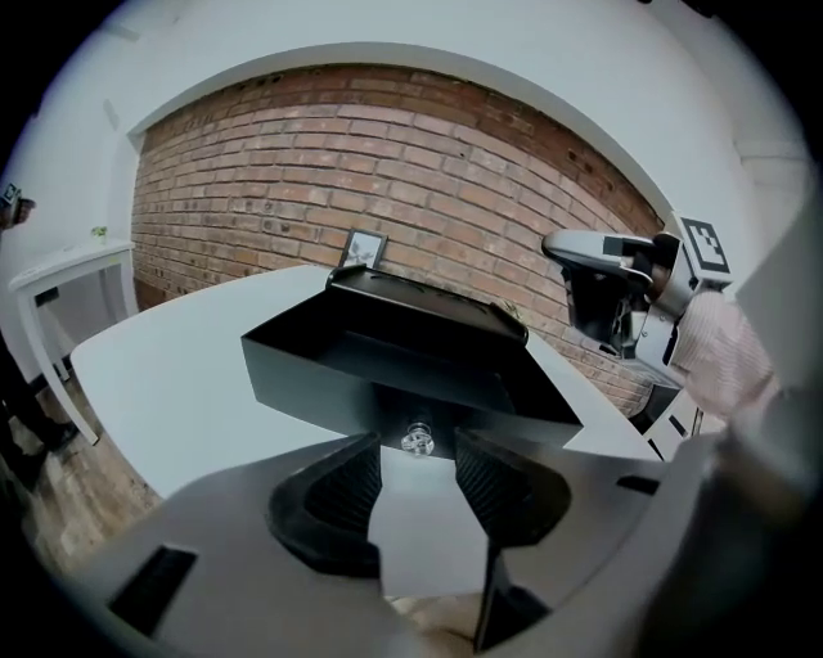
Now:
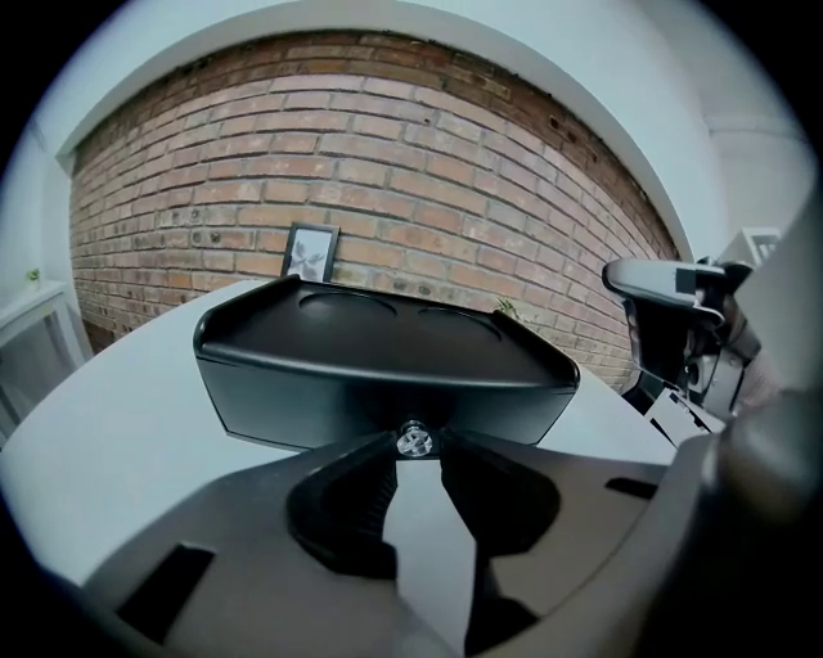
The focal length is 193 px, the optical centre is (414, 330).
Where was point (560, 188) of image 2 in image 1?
[573, 214]
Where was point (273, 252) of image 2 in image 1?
[333, 247]
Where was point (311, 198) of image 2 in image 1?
[368, 209]
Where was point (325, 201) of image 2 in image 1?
[378, 213]
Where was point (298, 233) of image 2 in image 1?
[355, 235]
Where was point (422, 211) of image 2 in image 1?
[452, 228]
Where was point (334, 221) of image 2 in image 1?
[384, 229]
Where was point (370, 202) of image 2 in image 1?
[413, 217]
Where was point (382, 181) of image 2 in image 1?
[423, 202]
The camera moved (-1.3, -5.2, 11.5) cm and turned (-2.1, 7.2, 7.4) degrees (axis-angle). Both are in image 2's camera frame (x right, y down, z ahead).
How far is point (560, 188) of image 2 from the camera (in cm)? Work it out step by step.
Match in image 1: (573, 214)
Lens distortion: too large to triangulate
Depth ~ 40.0 cm
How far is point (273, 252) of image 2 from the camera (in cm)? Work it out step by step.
Match in image 1: (333, 247)
Lens distortion: too large to triangulate
Depth ~ 38.3 cm
